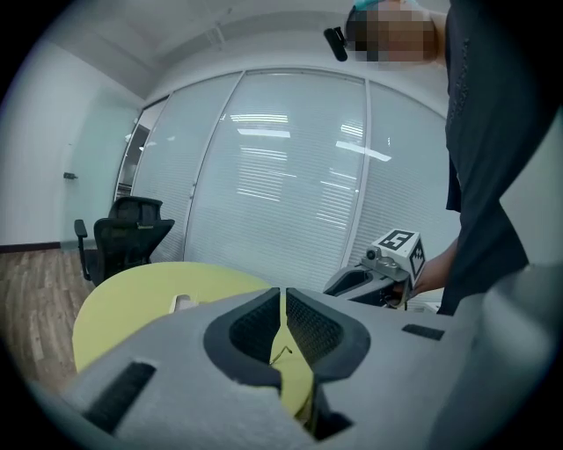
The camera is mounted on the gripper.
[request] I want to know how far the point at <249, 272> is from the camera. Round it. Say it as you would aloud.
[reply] Eighty centimetres.
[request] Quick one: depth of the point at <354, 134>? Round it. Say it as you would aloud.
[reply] Seventy centimetres.
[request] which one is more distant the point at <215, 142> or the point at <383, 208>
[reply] The point at <215, 142>.
